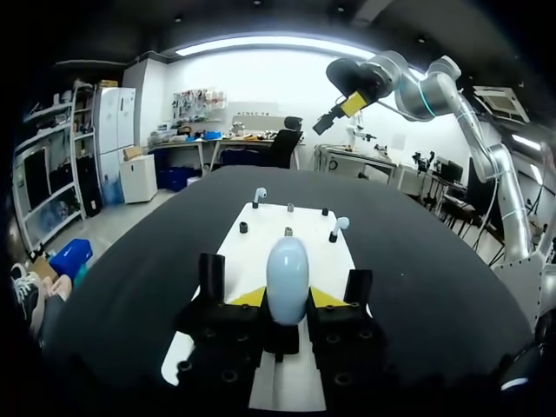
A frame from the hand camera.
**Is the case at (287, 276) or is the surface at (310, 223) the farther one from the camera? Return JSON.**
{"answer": "surface at (310, 223)"}

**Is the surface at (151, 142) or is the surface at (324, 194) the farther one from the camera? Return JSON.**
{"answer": "surface at (151, 142)"}

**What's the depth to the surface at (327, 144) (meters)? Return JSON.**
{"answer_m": 2.63}

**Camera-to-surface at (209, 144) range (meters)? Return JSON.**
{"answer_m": 2.62}

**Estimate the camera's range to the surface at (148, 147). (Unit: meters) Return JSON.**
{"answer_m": 2.32}

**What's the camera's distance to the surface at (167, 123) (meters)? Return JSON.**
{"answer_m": 2.51}

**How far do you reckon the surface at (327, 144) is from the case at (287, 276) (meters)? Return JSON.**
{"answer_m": 2.85}

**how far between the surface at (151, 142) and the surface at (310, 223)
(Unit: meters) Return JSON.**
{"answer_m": 3.40}

